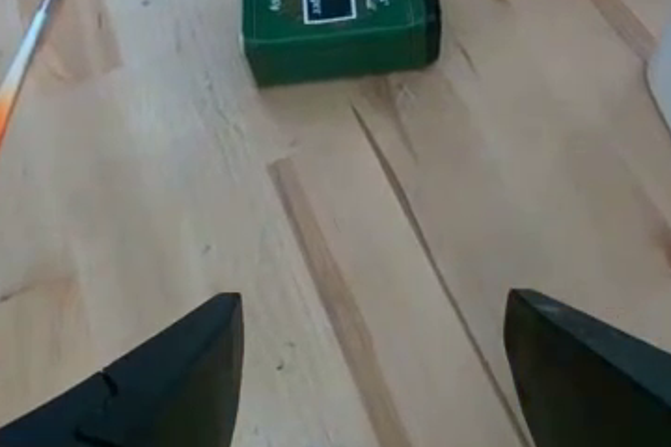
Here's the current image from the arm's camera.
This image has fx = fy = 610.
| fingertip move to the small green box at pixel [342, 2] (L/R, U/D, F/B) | left 0.006 m, up 0.053 m, forward 0.167 m |
